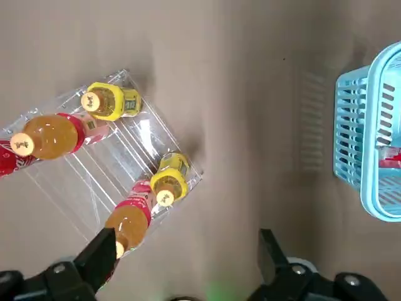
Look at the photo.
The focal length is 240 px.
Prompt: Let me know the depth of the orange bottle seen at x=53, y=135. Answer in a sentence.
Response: The distance between the lens and the orange bottle seen at x=53, y=135 is 33.2 centimeters.

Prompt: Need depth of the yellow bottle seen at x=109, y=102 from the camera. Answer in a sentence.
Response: Along the camera's viewing axis, the yellow bottle seen at x=109, y=102 is 38.8 centimeters out.

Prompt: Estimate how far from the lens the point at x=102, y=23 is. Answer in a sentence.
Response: Looking through the camera, the point at x=102, y=23 is about 53.7 centimeters away.

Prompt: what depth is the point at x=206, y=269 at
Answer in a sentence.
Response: The z-distance from the camera to the point at x=206, y=269 is 67.1 centimeters.

